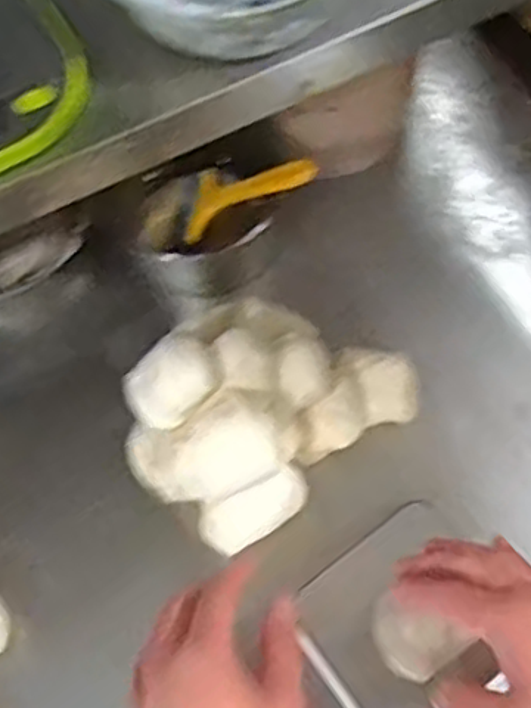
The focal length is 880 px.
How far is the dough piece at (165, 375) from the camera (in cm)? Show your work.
Edge pixels: (135, 419), (207, 347)
Physical size: about 7.3 cm
Apparent size = sqrt((207 - 135)^2 + (419 - 347)^2) = 102 px
Depth = focal length * physical size / apparent size = 880 * 7.3 / 102 = 63.0 cm
